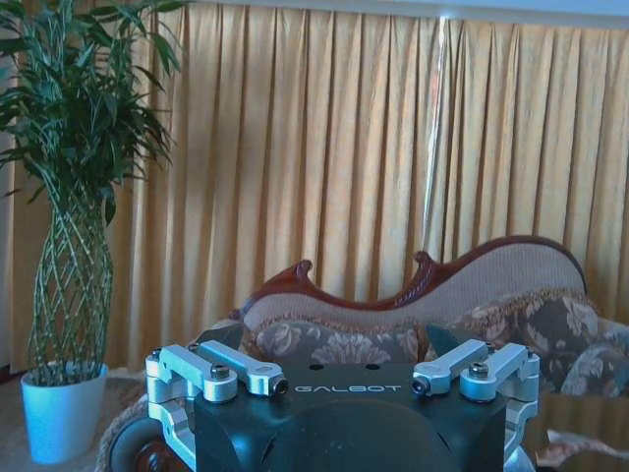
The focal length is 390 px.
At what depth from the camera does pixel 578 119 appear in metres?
2.397

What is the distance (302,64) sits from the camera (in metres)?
2.345

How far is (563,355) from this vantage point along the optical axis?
1.543 m

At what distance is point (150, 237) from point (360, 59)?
5.515 ft

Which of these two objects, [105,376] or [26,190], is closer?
[105,376]

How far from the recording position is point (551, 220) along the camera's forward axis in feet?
7.949

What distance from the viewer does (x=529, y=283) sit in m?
1.777

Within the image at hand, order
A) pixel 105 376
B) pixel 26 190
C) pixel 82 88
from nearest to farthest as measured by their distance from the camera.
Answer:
pixel 82 88
pixel 105 376
pixel 26 190

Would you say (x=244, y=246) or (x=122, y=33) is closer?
(x=122, y=33)

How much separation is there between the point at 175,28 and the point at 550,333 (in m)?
2.565

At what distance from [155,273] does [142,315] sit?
0.265 m

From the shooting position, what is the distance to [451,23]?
2.347 meters

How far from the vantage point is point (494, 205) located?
2.427m

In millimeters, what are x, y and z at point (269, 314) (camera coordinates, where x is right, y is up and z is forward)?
(-207, -329, 1750)

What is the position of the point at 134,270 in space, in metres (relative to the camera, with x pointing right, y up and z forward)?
(-1.115, -0.183, 2.373)

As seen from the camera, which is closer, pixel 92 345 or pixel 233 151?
pixel 92 345

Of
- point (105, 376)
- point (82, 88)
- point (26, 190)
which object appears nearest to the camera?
point (82, 88)

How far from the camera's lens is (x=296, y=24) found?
2.330 m

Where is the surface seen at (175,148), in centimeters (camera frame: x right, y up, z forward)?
(-85.5, 56.3, 235.8)

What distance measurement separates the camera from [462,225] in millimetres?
2432

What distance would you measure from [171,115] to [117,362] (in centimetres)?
157.0

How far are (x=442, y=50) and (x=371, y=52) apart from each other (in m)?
0.438

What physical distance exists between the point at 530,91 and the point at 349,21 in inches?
47.40
